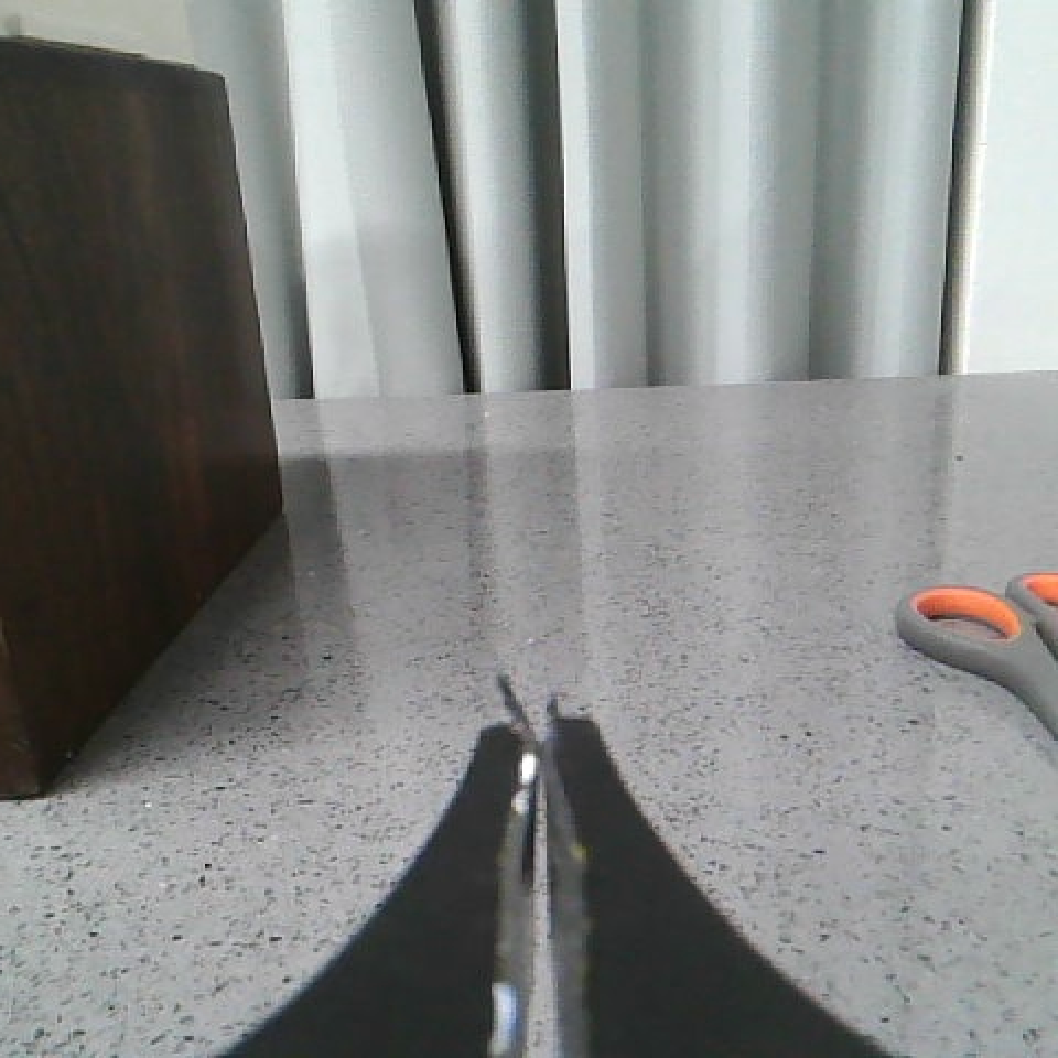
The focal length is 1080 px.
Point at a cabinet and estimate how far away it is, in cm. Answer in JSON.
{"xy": [45, 397], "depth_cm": 31.7}
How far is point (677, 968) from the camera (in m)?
0.07
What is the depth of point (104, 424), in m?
0.35
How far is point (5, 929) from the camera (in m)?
0.26
